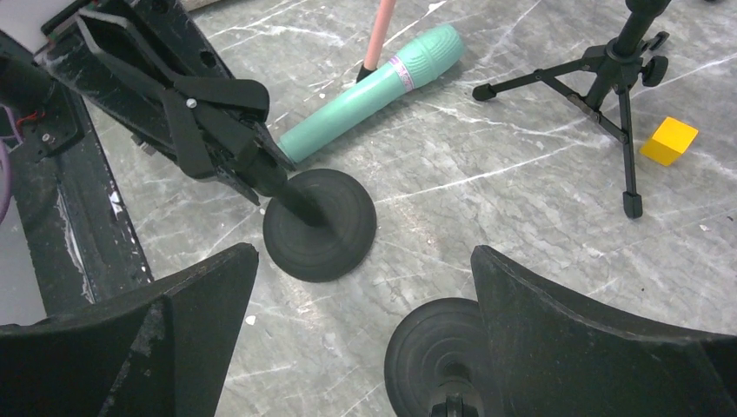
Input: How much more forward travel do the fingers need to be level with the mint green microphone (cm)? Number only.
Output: 25.8
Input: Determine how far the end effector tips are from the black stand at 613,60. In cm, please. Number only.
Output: 24.5
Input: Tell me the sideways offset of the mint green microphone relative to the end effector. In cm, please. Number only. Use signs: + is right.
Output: 5.8
